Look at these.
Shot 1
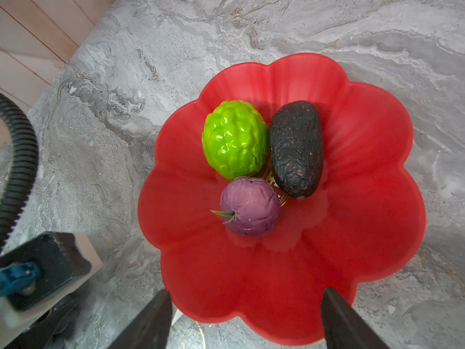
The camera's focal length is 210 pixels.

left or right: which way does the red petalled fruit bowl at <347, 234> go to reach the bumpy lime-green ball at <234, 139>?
left

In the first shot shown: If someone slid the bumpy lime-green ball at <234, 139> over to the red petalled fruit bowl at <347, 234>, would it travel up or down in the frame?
down

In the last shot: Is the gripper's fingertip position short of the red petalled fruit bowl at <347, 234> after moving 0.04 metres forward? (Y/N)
Y

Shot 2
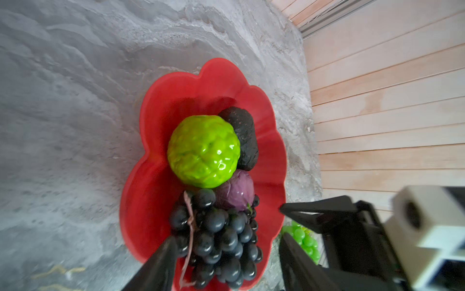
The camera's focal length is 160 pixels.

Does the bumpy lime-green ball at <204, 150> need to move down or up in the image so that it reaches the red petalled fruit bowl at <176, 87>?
up

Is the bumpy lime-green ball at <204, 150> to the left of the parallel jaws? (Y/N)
Y

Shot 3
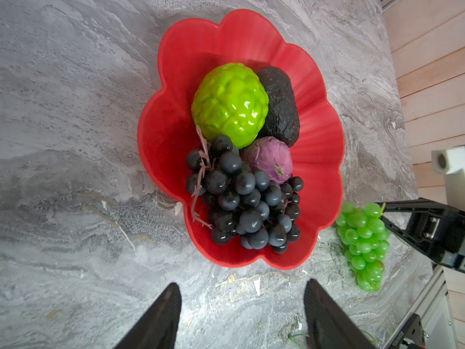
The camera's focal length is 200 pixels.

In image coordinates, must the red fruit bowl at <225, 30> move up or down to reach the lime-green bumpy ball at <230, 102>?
down

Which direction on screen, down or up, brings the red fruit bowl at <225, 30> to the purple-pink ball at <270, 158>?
down

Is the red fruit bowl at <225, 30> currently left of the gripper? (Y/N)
Y

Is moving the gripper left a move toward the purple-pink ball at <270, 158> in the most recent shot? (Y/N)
N

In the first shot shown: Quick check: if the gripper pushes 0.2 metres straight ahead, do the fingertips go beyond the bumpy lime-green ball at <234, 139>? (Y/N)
Y

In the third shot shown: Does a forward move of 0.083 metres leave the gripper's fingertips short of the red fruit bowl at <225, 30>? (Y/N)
Y

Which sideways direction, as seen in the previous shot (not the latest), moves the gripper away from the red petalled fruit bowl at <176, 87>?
right

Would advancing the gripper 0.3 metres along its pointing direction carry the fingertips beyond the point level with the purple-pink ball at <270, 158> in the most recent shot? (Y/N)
Y

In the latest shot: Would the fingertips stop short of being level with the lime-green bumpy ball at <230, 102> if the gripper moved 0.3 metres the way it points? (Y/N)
N

